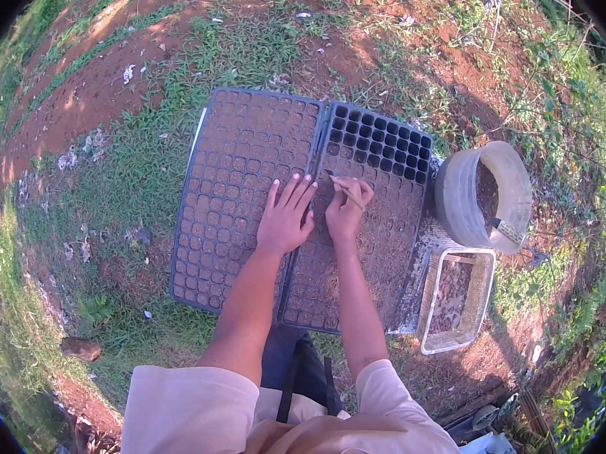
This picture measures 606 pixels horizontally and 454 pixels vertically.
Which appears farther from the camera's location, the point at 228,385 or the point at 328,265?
the point at 328,265

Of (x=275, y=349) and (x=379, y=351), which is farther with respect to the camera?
(x=275, y=349)

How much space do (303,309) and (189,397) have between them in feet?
1.216

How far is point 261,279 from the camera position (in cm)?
32.1

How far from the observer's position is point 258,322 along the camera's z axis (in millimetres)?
252

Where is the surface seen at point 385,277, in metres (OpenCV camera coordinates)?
(0.189, 0.116, 0.503)

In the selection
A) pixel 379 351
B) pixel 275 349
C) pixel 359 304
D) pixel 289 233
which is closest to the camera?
pixel 379 351

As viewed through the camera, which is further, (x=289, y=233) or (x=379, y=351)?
(x=289, y=233)

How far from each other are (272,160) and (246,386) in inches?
16.44

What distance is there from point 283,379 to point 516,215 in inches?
29.01

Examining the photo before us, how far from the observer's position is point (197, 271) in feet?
1.579

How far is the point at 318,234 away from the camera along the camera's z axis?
1.618 feet

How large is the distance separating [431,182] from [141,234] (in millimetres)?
1547

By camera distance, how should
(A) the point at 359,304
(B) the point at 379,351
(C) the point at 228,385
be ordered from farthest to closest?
1. (A) the point at 359,304
2. (B) the point at 379,351
3. (C) the point at 228,385

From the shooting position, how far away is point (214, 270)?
0.484 m

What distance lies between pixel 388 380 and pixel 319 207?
35.6cm

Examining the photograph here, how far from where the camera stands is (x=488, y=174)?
49.0 centimetres

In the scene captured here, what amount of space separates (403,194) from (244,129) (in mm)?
386

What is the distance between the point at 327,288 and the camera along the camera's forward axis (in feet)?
1.630

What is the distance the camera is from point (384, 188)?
1.611 ft

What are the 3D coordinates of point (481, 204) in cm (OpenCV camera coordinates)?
(48.6, -6.3, 49.2)

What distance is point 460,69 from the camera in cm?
114.6

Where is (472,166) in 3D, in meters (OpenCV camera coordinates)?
(0.334, -0.121, 0.357)
